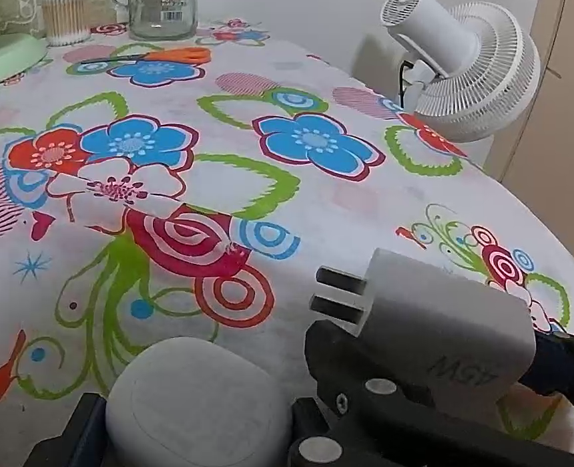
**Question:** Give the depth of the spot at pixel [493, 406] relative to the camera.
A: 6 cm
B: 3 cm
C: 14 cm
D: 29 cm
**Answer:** C

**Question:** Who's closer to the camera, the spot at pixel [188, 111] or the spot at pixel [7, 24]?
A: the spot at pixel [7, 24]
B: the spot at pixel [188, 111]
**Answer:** B

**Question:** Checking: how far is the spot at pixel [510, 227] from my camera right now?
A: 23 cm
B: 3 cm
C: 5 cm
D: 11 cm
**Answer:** A

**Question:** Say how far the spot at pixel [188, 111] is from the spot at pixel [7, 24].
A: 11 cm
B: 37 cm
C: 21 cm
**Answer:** B

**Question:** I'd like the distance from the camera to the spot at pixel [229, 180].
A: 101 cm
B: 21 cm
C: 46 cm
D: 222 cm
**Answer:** B

